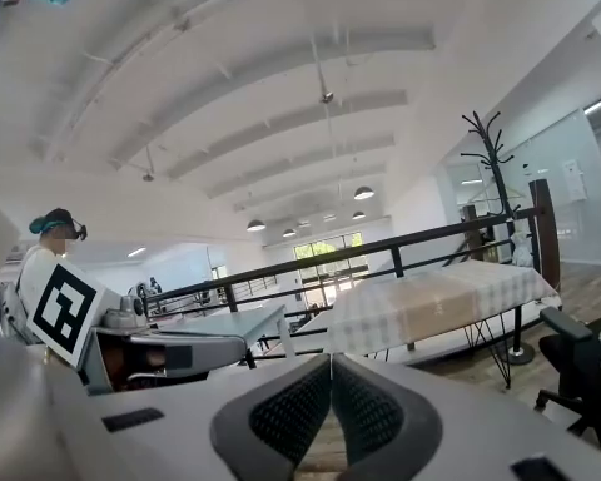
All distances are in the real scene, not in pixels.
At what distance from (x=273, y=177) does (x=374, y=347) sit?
208.92 inches

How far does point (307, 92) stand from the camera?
298.3 cm

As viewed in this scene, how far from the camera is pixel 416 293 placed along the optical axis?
75.2 cm

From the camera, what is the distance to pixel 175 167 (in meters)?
4.122

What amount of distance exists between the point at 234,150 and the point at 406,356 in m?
4.791

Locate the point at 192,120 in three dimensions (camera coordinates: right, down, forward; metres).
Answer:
(-1.961, -2.139, 2.988)

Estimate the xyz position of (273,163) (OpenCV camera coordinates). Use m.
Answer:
(-0.730, -2.023, 4.920)

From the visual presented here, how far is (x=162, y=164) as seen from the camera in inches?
151.80

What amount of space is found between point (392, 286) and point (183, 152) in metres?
4.675

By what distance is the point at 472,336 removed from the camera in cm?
107.9

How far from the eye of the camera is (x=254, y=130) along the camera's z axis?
3.793m

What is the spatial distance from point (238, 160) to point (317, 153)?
197.3 cm

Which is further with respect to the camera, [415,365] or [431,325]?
[415,365]

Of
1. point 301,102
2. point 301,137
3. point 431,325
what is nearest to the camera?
point 431,325

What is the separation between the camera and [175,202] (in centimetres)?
512.3

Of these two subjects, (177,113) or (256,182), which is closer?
(177,113)

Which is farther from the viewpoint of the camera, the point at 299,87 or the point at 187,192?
the point at 187,192

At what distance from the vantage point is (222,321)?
1.199 meters

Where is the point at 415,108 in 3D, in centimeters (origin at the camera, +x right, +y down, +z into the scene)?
(223.6, -282.0, 312.2)

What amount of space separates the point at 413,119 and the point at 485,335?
4226mm

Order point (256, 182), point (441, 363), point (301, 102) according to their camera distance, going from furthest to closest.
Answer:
point (256, 182)
point (301, 102)
point (441, 363)

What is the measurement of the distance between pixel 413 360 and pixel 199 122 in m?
4.565

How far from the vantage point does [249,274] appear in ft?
5.014
